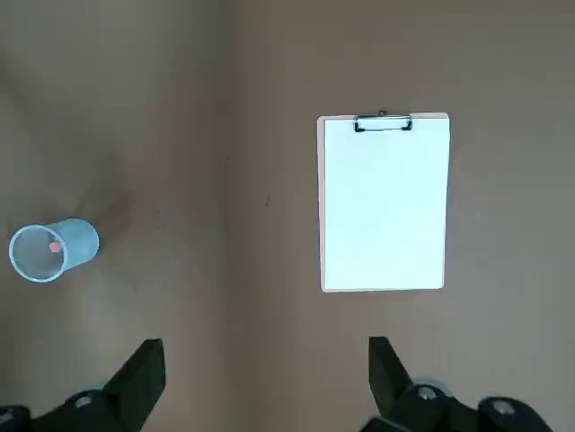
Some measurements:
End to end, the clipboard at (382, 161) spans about 31.4 centimeters.
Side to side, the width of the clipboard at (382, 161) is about 22.3 centimeters.
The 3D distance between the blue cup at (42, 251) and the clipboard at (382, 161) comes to 59.0 centimeters.
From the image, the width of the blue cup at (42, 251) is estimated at 8.1 centimeters.
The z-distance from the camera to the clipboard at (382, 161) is 59.7 centimeters.
